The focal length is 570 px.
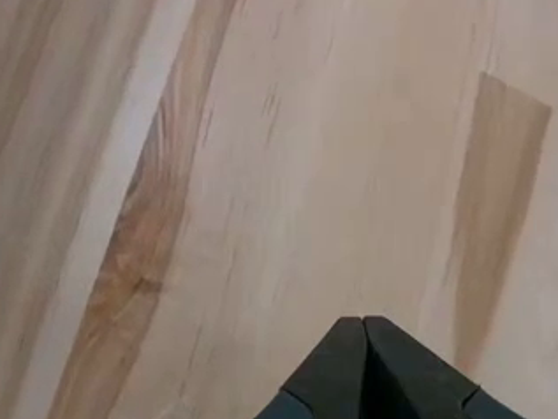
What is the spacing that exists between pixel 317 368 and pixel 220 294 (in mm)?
72

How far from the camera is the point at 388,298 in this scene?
16.4 cm

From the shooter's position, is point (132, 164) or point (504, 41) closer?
point (132, 164)

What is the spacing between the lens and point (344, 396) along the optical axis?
70 millimetres

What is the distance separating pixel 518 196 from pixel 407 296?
0.185ft

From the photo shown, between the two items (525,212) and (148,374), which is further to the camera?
(525,212)

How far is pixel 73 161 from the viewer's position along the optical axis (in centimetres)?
14.4

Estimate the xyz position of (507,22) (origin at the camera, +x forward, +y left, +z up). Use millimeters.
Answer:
(202, -82, 67)

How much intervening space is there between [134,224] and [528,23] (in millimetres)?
157

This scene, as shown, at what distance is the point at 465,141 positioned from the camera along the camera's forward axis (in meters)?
0.18

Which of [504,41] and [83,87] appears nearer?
[83,87]

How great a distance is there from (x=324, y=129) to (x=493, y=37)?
0.08 metres

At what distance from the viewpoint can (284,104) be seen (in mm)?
166

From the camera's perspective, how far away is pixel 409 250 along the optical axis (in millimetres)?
169

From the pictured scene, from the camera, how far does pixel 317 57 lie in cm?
17.4

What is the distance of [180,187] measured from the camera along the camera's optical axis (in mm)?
152

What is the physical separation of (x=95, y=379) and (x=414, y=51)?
13.6cm

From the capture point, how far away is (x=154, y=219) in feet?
0.48

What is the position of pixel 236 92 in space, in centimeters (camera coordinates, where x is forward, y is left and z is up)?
(16.3, 1.1, 3.2)

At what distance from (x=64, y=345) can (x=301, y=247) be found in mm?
65

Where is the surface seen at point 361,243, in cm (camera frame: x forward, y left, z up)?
(16.5, -2.4, -1.0)
